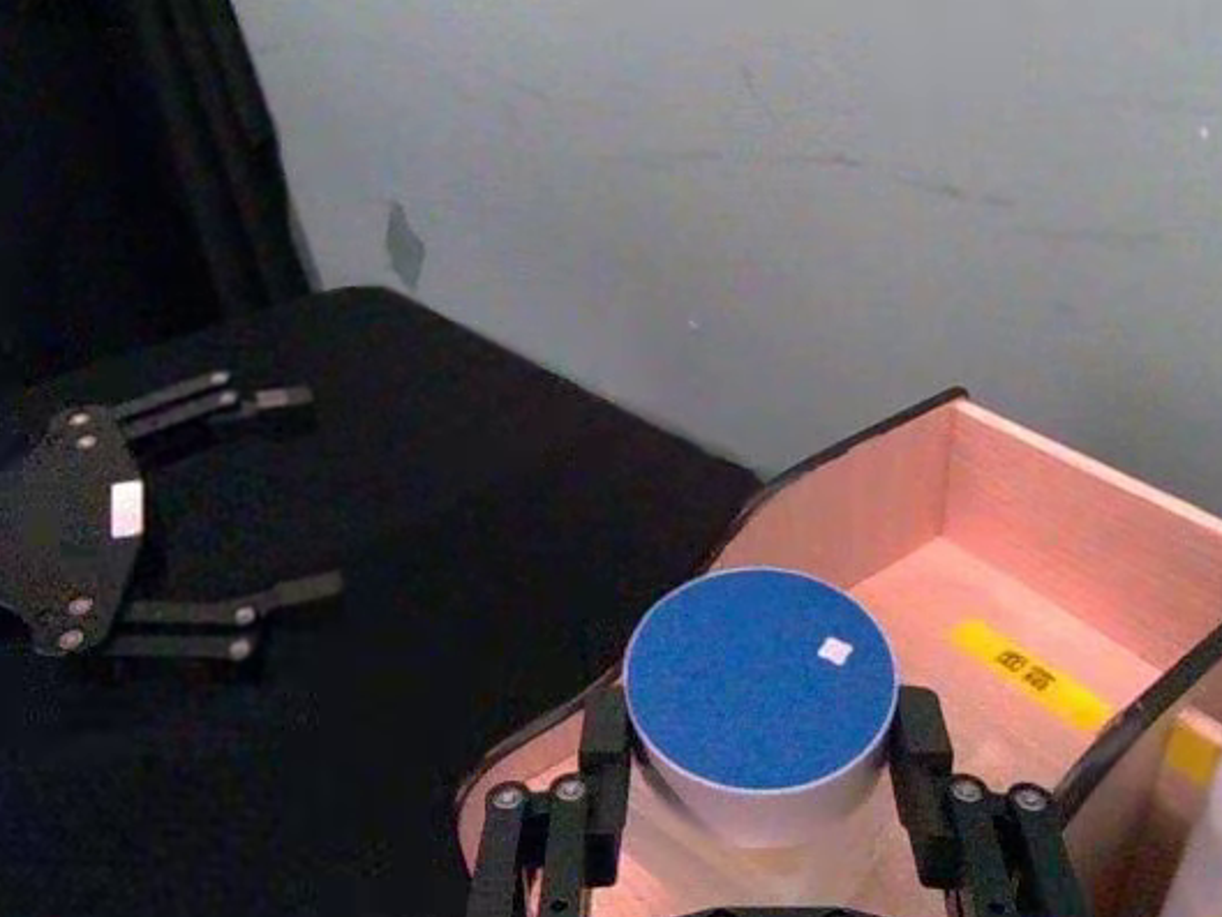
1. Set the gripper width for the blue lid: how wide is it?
2 in
